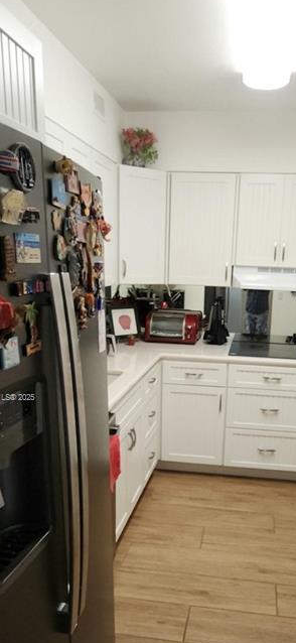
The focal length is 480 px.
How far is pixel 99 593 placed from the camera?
1355mm

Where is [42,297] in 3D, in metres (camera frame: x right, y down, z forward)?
(-0.21, -0.04, 1.04)

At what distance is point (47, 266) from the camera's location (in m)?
1.09

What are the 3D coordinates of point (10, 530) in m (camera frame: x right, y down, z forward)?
(-0.31, 0.48, 1.06)

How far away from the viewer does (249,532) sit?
264 cm

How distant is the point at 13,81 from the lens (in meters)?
1.28

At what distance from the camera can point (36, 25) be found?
2.31m

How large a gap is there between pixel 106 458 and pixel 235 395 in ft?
6.62

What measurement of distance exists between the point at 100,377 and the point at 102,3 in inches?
62.8

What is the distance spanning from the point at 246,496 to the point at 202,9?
265cm

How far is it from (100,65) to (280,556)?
2805mm

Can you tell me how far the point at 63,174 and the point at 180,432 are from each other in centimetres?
255

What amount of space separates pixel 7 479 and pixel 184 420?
242 cm

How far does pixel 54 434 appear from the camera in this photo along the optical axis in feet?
3.35

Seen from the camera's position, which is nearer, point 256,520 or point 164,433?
point 256,520

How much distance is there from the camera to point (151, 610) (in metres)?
2.01

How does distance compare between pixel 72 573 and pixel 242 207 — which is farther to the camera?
pixel 242 207

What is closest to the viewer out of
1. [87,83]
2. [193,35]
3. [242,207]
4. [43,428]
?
[43,428]

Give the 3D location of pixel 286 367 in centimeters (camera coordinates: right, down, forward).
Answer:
(96, 34, 321)

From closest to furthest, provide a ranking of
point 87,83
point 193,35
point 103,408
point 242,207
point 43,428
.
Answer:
point 43,428 < point 103,408 < point 193,35 < point 87,83 < point 242,207

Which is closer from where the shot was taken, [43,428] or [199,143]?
[43,428]

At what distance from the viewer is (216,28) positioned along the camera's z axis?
2.27 metres

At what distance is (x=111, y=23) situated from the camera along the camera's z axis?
2.32 meters
